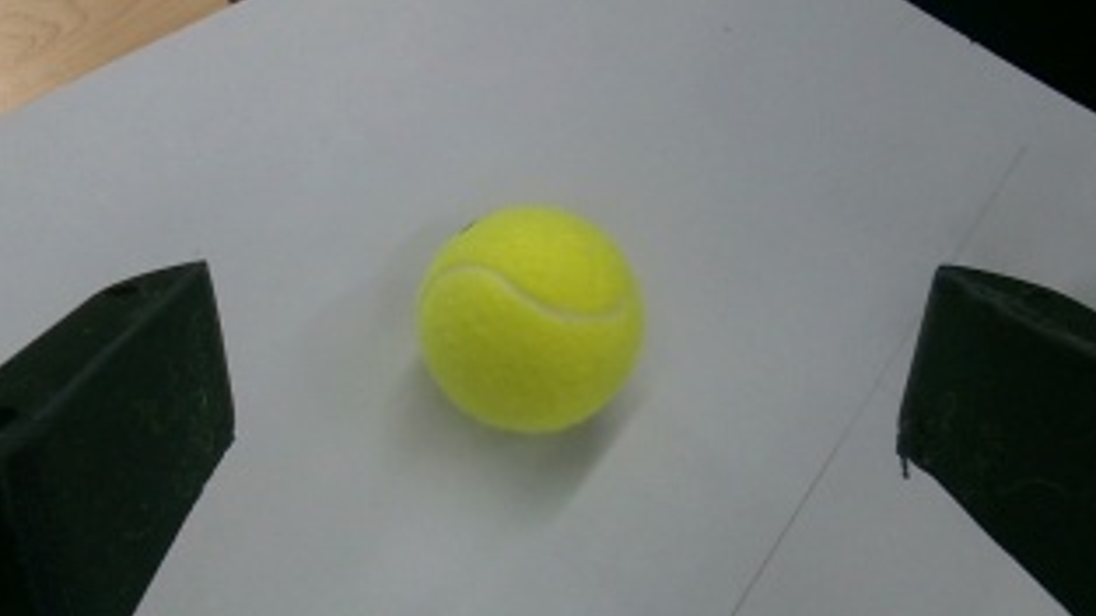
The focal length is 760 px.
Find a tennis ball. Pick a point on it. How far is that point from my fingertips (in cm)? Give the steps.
Where the fingertips would meet: pixel (551, 331), depth ≈ 10.8 cm
Tennis ball: pixel (530, 295), depth ≈ 19.9 cm
Forward = object depth - fingertip depth = 19.9 - 10.8 = 9.1 cm
Right of the fingertips ≈ -0.1 cm
Down from the fingertips ≈ -1.3 cm
Distance = sqrt(forward^2 + right^2 + down^2) = sqrt(9.1^2 + (-0.1)^2 + (-1.3)^2) = 9.2 cm
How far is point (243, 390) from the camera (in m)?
0.232
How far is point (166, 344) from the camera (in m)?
0.080
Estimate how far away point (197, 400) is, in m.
0.086
